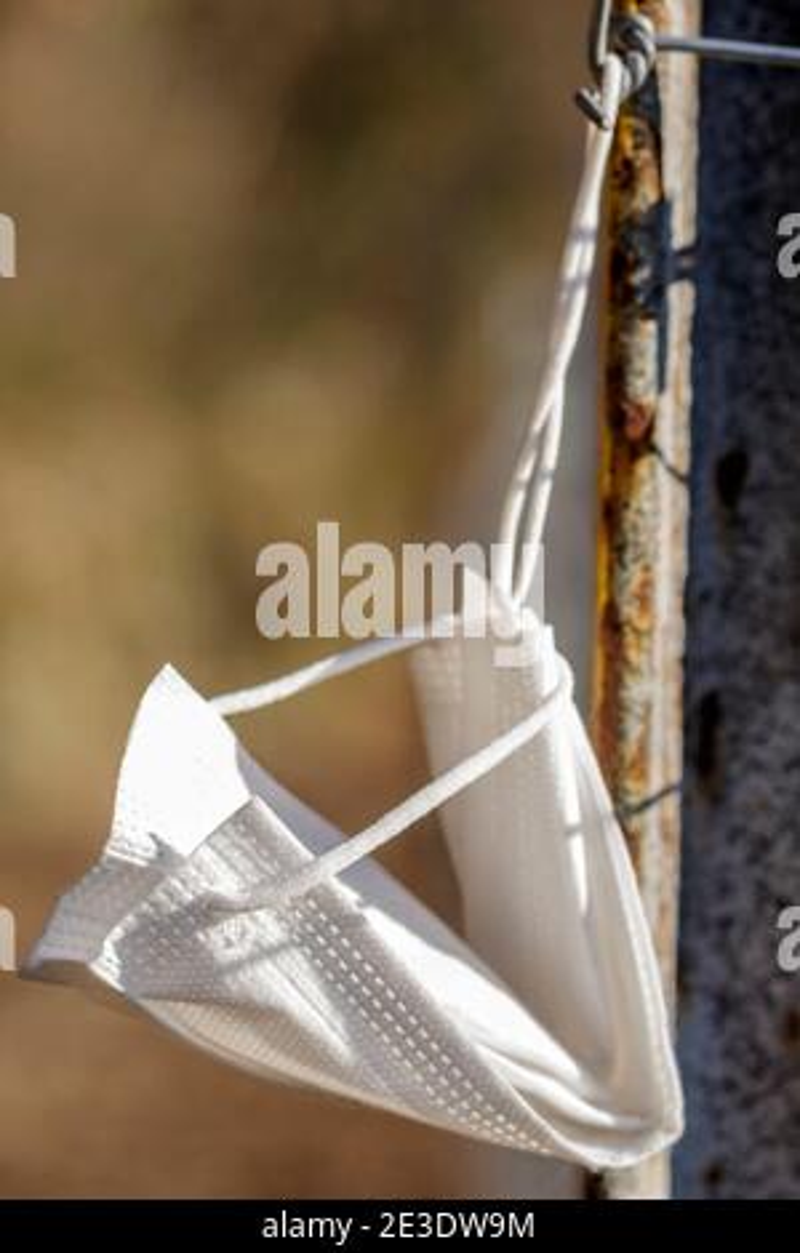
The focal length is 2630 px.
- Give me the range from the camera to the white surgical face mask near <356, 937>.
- 18.7 inches
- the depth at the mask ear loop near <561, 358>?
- 19.7 inches
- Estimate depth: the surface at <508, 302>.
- 21.2 inches
